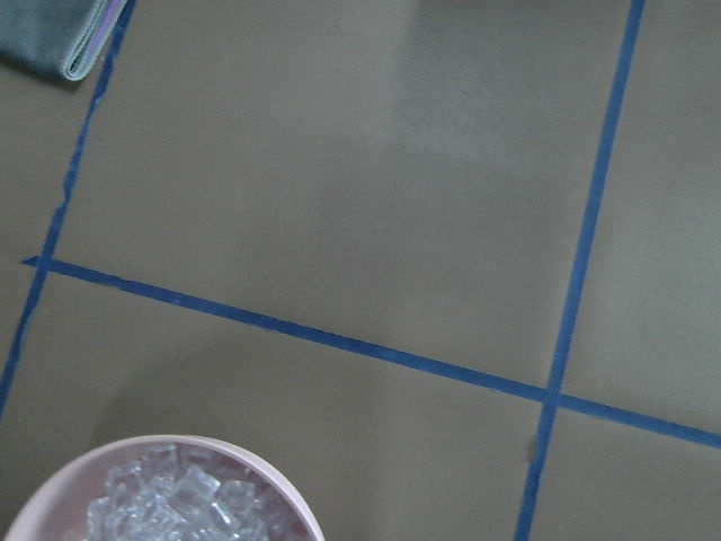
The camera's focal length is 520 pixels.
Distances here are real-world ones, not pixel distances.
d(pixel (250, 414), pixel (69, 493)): 0.127 metres
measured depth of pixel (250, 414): 0.393 metres
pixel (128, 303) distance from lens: 0.409 metres
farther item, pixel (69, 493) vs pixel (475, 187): pixel (475, 187)
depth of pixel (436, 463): 0.381 metres
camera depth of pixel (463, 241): 0.399 metres
